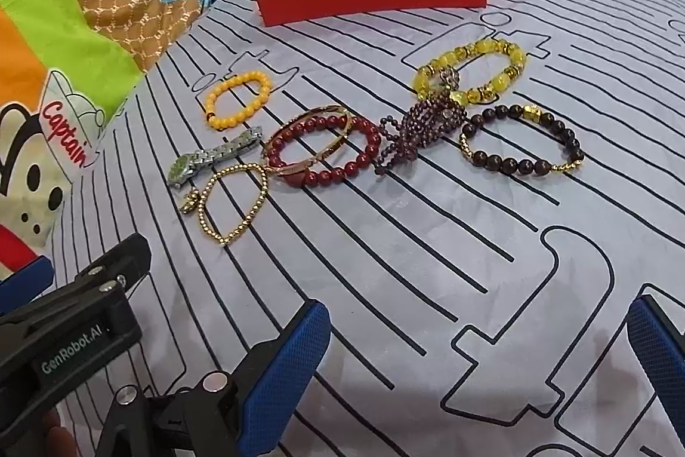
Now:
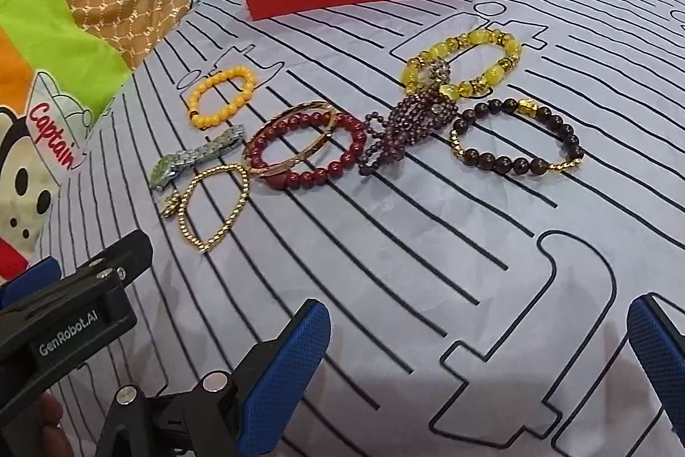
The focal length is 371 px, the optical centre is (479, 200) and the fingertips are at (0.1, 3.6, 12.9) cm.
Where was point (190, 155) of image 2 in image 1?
[208, 154]
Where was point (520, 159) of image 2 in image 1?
[524, 160]
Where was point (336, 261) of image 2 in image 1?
[353, 254]
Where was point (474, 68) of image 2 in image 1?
[482, 76]
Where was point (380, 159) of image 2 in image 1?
[395, 160]
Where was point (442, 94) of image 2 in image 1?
[452, 100]
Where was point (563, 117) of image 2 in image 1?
[565, 122]
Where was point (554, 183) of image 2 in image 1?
[556, 183]
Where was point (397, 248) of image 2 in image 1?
[411, 241]
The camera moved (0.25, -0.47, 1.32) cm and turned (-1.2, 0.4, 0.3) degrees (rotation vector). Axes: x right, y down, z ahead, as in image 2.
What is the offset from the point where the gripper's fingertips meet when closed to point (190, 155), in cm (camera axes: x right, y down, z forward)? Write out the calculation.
Match in image 1: (208, 154)
Lens distortion: too large to triangulate
Depth ≈ 17.9 cm
Right of the camera ≈ -18.2 cm
Down from the camera ≈ -2.8 cm
From the fingertips = (right, down, depth) - fingertips = (-18.2, -2.8, 17.9) - (0.1, 3.6, 12.9) = (-18.3, -6.4, 5.0) cm
Would closing now pinch that exact spot? no
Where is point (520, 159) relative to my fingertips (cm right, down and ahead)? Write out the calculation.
Match in image 1: (524, 160)
Lens distortion: small
With the camera's turn undone = (524, 160) rotated by (1.2, -0.4, -0.3) degrees = (521, 152)
Disparity in y = 152 - 159 = -7 px, too small to triangulate
Depth ≈ 16.9 cm
Right of the camera = (x - centre x) × depth / focal length = (520 - 479) × 16.9 / 371 = 1.9 cm
Down from the camera = (y - centre y) × depth / focal length = (159 - 200) × 16.9 / 371 = -1.9 cm
From the fingertips = (right, down, depth) - fingertips = (1.9, -1.9, 16.9) - (0.1, 3.6, 12.9) = (1.8, -5.5, 4.0) cm
Would closing now pinch that exact spot? no
